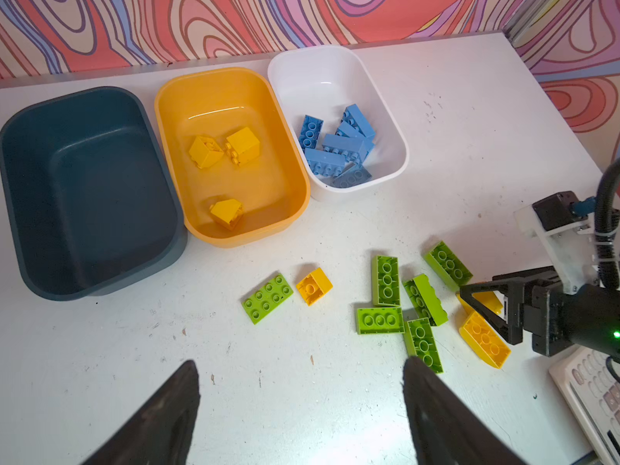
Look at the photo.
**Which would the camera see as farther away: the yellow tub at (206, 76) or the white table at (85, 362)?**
The yellow tub is the farther one.

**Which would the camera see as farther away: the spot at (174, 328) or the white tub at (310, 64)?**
The white tub at (310, 64) is the farther one.

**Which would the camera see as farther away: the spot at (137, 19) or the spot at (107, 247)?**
The spot at (137, 19) is the farther one.

